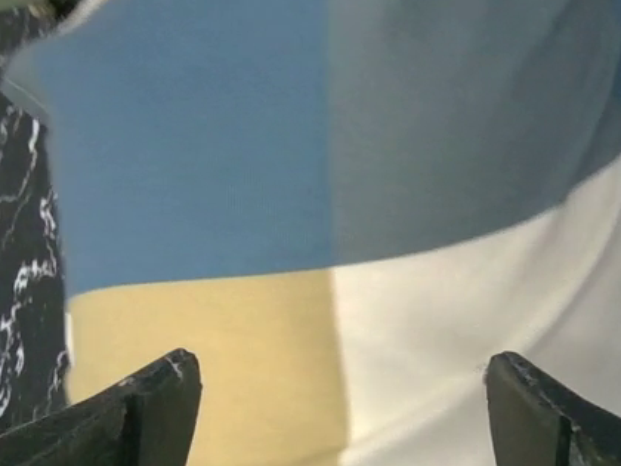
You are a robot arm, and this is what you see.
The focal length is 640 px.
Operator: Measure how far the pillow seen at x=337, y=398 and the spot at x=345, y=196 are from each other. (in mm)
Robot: 68
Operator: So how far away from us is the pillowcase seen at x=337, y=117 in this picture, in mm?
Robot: 223
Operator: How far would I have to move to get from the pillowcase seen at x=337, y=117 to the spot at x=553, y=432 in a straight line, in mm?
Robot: 150
